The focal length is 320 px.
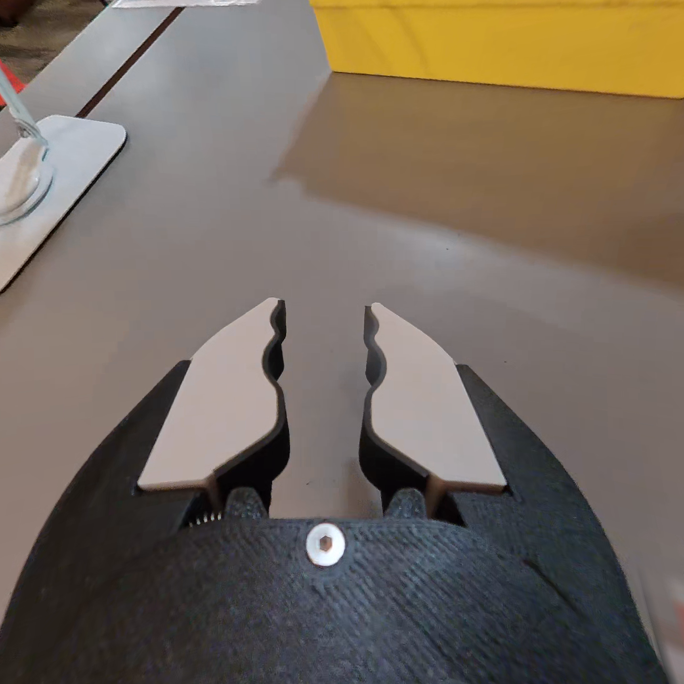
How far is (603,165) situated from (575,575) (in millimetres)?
247

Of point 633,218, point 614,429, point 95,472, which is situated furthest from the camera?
point 633,218

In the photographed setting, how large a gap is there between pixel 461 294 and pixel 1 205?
0.439 m

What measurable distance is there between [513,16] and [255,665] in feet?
1.058

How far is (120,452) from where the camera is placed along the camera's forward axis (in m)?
0.068

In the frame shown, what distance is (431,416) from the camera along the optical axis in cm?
7.8

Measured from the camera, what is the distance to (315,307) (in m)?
0.209

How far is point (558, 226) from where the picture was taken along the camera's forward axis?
0.195 meters

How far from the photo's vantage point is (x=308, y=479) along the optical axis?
174mm

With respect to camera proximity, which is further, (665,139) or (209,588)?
(665,139)

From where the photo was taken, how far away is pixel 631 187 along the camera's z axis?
0.194 m

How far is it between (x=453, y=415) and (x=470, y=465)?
0.043 ft

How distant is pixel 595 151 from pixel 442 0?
0.475ft

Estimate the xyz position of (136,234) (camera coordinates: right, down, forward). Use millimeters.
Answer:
(-179, -94, 267)

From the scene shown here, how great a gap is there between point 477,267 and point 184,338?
0.200m

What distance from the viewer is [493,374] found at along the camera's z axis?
0.174m

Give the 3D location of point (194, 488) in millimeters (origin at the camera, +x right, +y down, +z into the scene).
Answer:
(-29, 28, 63)

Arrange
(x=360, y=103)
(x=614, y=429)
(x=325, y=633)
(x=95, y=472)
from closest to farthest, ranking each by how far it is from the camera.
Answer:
(x=325, y=633) → (x=95, y=472) → (x=614, y=429) → (x=360, y=103)

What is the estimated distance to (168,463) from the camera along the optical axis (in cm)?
6.6

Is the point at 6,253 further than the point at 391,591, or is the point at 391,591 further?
the point at 6,253

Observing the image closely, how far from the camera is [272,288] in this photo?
0.221 m

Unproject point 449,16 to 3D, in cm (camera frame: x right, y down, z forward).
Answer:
(7.5, -22.8, 21.5)

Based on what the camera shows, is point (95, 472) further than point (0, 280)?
No
